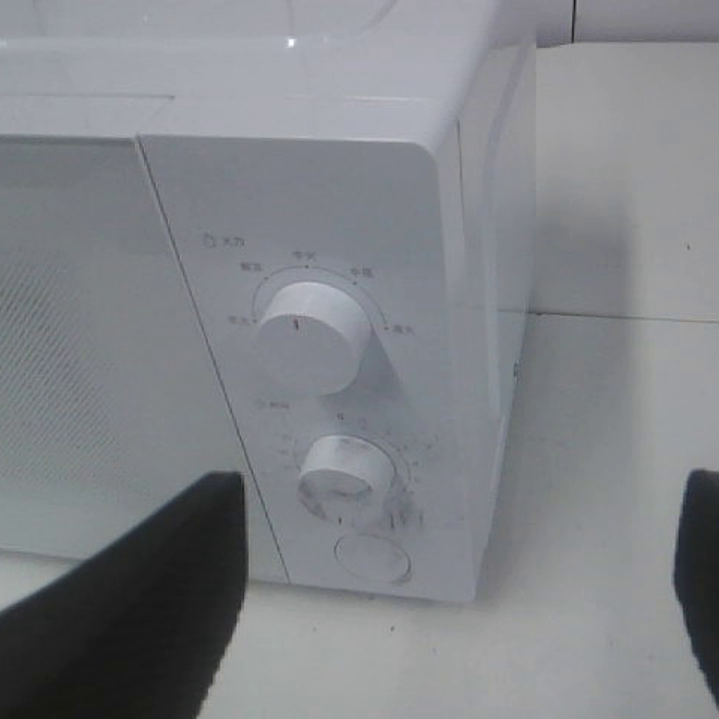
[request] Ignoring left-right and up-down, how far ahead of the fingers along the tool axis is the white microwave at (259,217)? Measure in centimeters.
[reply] Approx. 13.7 centimetres.
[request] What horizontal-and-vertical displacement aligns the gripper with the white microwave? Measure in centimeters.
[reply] Left by 6.3 centimetres, then up by 2.0 centimetres.
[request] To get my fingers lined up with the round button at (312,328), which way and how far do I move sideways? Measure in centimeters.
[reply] Left by 4.7 centimetres.
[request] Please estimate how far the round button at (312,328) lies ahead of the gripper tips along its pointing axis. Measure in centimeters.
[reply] Approx. 12.7 centimetres.
